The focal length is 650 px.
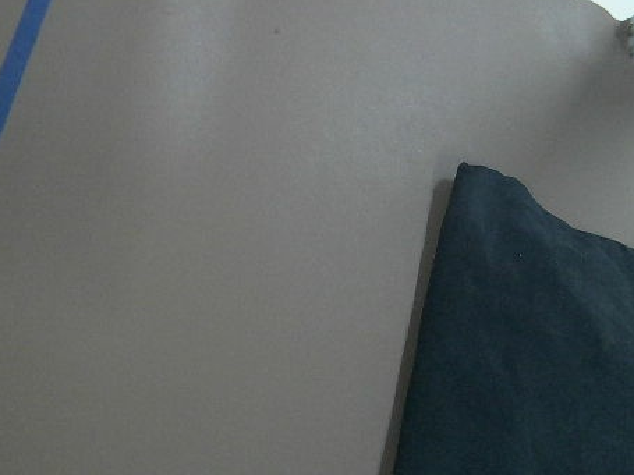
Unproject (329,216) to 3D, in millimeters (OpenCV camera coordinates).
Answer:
(7, -11, 348)

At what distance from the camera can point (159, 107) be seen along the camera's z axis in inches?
12.91

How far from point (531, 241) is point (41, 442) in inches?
10.94

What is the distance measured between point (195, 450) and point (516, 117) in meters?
0.282

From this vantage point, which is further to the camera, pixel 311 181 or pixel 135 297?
pixel 311 181

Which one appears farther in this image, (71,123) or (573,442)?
(573,442)

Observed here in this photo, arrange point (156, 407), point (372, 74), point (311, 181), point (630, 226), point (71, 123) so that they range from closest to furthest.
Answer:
point (156, 407) < point (71, 123) < point (311, 181) < point (372, 74) < point (630, 226)

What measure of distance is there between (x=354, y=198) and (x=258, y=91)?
7.8 cm

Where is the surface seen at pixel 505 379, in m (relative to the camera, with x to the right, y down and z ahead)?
(0.101, 0.076, 0.351)

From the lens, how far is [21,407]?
265mm

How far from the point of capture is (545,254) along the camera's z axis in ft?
1.250

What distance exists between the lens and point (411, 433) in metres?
0.324

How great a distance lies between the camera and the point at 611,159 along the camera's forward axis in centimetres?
44.1

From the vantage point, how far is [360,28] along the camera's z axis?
391 millimetres

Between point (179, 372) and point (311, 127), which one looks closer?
point (179, 372)

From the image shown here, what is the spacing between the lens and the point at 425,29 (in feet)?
1.347

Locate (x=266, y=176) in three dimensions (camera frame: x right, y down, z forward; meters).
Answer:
(-0.026, -0.032, 0.340)

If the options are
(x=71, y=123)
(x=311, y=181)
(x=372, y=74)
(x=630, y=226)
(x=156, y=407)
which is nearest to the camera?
(x=156, y=407)

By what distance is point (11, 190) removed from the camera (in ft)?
0.947

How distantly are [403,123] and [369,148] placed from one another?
30mm

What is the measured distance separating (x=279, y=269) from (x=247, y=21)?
142 mm

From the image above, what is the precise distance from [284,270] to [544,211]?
0.172m

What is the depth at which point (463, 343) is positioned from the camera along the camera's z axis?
0.348 metres
